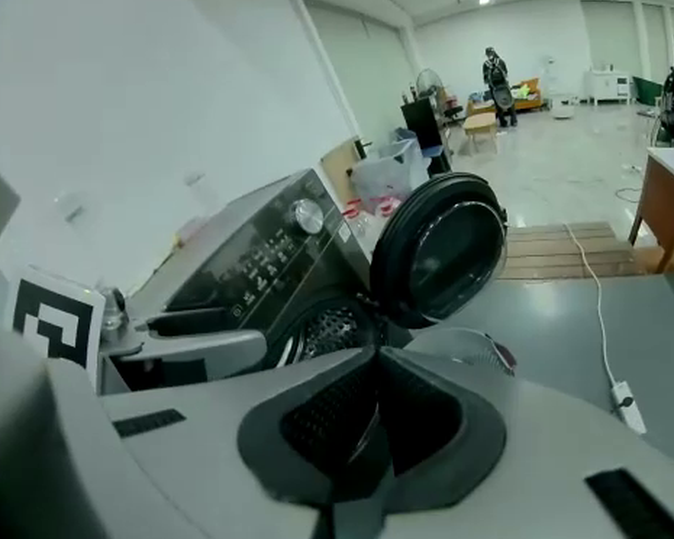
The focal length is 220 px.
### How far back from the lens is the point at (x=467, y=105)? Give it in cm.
About 363.0 centimetres.

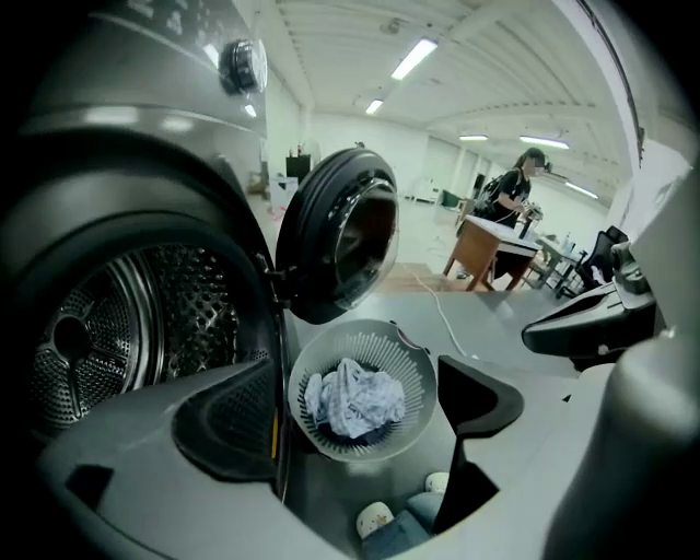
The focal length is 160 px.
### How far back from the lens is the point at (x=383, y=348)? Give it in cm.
About 51.3 centimetres.

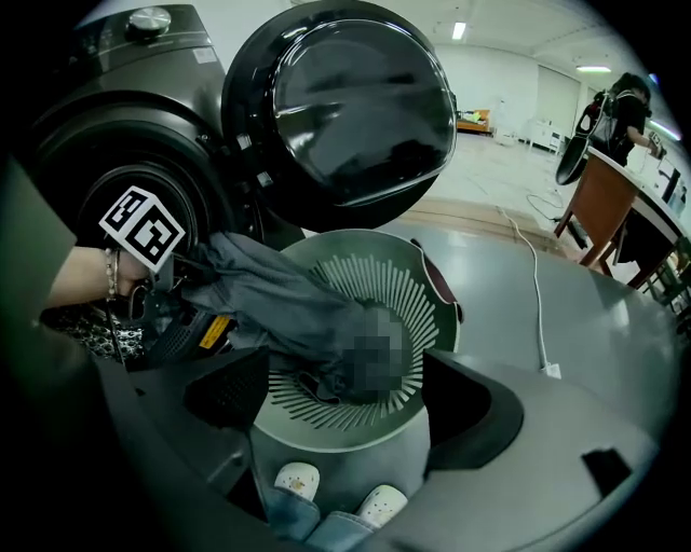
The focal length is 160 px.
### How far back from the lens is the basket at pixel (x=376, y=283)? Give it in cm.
About 38.8 centimetres.

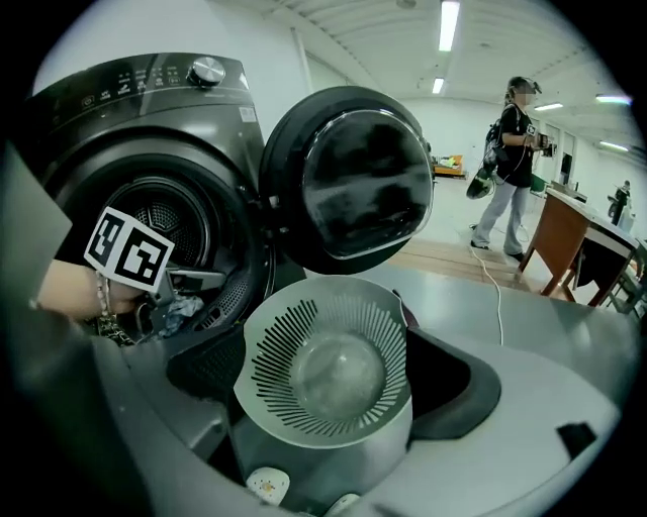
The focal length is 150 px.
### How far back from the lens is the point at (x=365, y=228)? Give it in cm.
About 32.5 centimetres.

